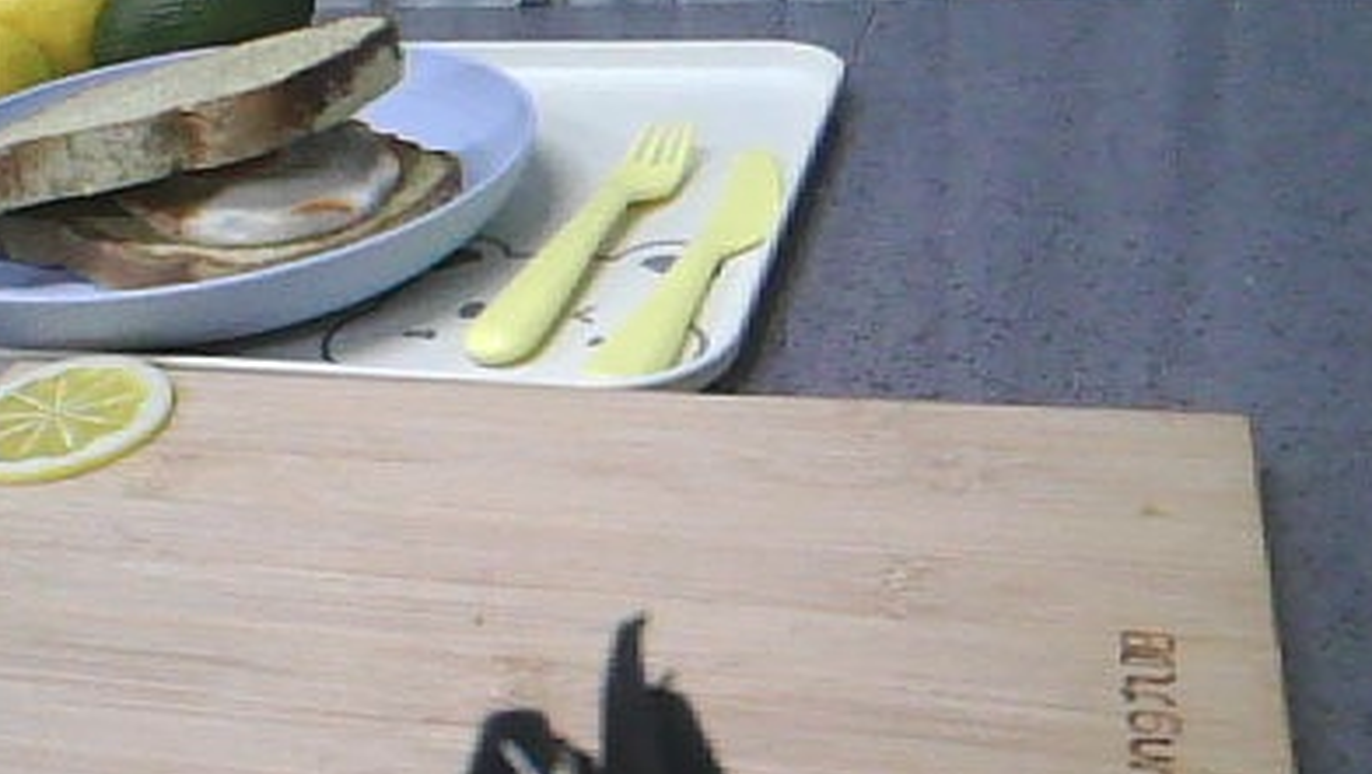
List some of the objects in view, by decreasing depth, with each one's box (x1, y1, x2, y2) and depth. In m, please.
1. yellow fork: [466, 123, 696, 364], 0.486 m
2. yellow knife: [584, 151, 784, 378], 0.470 m

